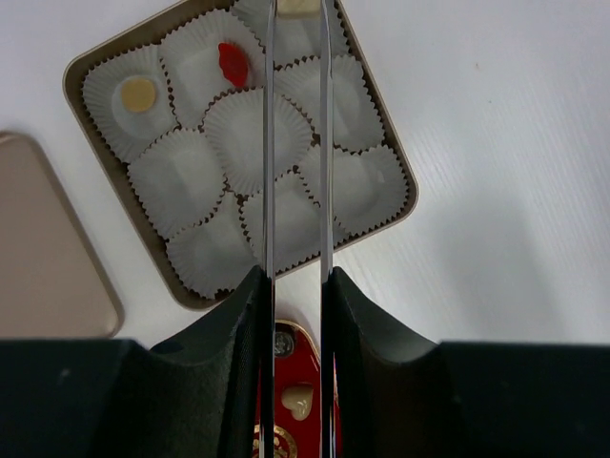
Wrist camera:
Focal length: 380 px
How much is the width of the tan heart @ 297,398 (meters)? Answer in a sentence.
To fit around the tan heart @ 297,398, the fingers should spread 0.025 m.
How far away does the gold emblem sit from the point where this was shot (meters)? Answer in a sentence.
From the viewpoint of this photo, the gold emblem is 0.329 m away.
